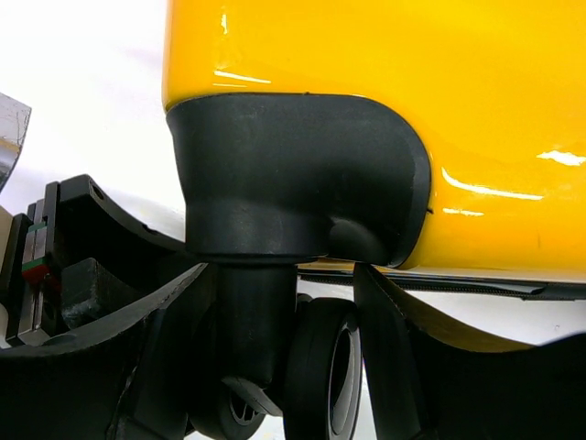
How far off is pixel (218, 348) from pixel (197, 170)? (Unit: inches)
2.2 inches

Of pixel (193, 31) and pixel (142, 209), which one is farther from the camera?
Pixel (142, 209)

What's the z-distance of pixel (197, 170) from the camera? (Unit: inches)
4.1 inches

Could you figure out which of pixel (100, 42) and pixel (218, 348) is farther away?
Pixel (100, 42)

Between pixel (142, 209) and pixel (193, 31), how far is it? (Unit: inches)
9.5 inches

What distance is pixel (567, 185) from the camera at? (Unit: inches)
3.9 inches

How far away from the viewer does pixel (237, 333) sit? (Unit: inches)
4.2 inches

